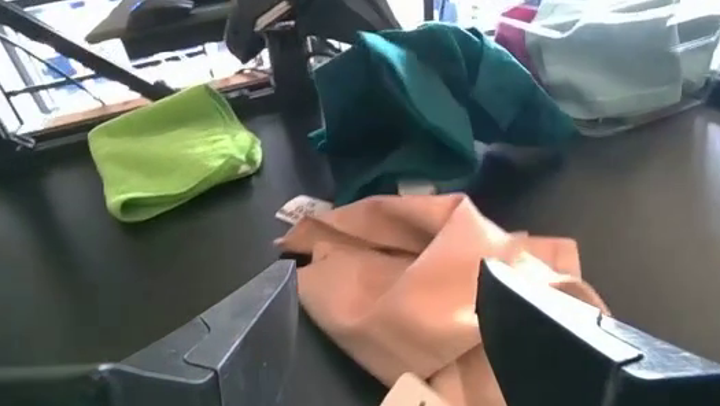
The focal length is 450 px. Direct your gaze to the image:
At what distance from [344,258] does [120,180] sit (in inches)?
10.63

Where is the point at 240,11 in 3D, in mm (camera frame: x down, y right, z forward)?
(-123, -77, 285)

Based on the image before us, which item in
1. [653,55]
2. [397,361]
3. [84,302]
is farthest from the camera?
[653,55]

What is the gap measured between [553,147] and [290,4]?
254 millimetres

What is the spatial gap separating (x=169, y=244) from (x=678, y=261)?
350 mm

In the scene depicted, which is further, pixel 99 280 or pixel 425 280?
pixel 99 280

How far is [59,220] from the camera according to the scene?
0.40 meters

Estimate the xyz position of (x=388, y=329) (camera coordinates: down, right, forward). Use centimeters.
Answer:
(5.6, 1.3, 19.9)

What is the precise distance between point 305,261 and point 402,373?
5.23 inches

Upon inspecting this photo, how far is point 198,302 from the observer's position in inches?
11.42

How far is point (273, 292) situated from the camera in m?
0.08

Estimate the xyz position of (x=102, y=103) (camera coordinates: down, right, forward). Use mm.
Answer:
(-136, -352, 598)

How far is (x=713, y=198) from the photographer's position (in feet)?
1.04

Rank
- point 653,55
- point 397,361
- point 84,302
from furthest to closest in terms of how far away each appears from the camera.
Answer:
point 653,55 > point 84,302 > point 397,361

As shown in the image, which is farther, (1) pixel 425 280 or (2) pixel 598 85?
(2) pixel 598 85

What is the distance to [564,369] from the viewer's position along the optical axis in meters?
0.07

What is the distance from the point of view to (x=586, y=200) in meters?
0.33

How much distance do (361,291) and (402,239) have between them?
4.5cm

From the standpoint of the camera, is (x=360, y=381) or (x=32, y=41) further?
(x=32, y=41)

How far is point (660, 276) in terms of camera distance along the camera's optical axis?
0.868ft

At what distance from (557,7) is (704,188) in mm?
231

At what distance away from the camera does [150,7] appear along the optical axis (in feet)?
2.63

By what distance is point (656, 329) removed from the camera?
0.773 ft
